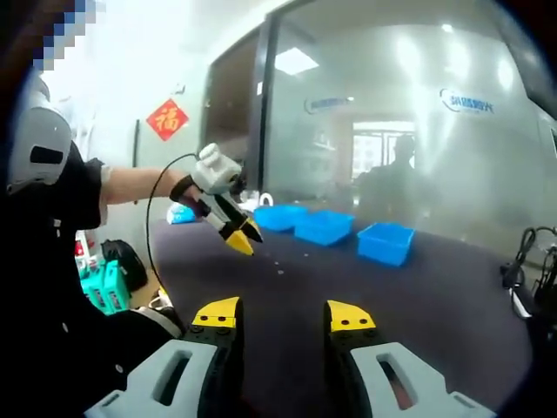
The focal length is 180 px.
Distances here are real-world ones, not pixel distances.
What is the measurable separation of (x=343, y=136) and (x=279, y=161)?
0.39 metres

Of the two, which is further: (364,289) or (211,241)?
(211,241)

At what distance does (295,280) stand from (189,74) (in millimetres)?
2110

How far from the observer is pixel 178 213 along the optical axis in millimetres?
586

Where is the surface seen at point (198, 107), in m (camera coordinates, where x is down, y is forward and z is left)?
(-1.087, 1.467, 0.900)

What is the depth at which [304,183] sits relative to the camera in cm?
90.7

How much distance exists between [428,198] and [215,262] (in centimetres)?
70.7

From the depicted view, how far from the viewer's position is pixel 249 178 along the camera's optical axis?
109.3cm

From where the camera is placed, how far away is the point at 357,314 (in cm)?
8.4

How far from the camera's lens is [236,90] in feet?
4.06

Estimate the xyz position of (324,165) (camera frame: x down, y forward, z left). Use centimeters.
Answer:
(-22.7, 81.4, -16.4)

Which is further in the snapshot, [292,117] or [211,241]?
[292,117]

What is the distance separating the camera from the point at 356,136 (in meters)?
0.68

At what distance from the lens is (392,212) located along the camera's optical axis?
64.2 centimetres

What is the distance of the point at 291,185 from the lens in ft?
3.15

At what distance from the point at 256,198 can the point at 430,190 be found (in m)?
0.76

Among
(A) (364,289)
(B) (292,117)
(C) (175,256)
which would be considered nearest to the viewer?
(A) (364,289)
